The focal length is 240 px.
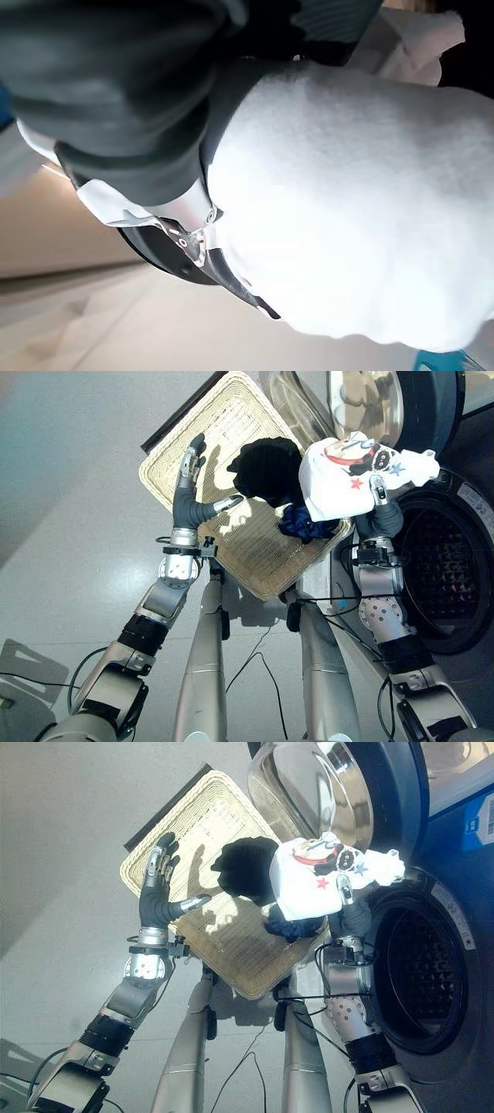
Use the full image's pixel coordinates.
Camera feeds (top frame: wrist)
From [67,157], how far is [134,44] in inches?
2.04

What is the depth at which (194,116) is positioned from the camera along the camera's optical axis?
7.9 cm

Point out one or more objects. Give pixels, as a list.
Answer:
- shirt (347, 216)

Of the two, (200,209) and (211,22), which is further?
(200,209)

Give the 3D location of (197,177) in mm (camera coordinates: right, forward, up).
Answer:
(-14, 90, 7)

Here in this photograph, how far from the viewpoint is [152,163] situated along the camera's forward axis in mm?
82

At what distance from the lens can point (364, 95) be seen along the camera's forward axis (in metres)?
0.084

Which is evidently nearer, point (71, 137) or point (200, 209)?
point (71, 137)

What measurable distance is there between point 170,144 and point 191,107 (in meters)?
0.014

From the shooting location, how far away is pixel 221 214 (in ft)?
0.381

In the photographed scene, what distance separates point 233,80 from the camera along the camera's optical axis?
0.088 meters

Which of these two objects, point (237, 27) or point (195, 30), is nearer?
point (195, 30)

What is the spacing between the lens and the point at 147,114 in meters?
0.064

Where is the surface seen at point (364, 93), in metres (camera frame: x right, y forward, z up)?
(0.044, 0.084, 0.035)

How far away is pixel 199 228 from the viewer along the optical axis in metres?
0.129

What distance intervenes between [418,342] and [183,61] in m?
0.148

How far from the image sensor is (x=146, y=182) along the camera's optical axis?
3.54 inches

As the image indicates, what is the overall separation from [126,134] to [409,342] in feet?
0.507
